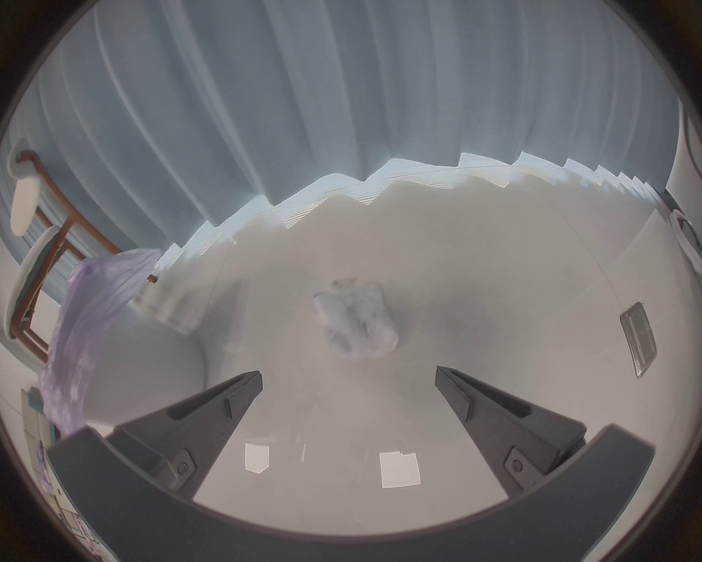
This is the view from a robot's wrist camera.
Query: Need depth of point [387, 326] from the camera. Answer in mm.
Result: Approximately 221 millimetres.
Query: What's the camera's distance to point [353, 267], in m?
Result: Estimated at 0.295 metres.
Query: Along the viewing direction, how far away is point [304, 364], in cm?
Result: It's about 23.4 centimetres away.
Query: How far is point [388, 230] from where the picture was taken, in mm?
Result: 317 millimetres from the camera.
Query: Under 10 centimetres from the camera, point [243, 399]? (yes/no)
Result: yes
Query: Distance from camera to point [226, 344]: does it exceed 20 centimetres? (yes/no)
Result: yes
